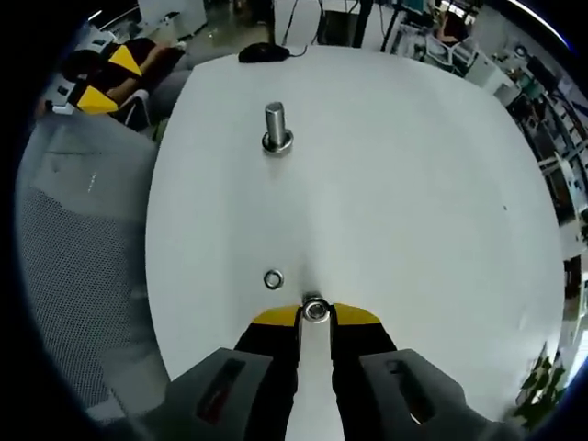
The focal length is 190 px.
* **depth gap point x=286, y=286 vs the stud @ x=313, y=303:** 2.3 inches
* **point x=322, y=79 distance to camera:** 11.0 inches
* **point x=252, y=252 depth value:** 7.4 inches
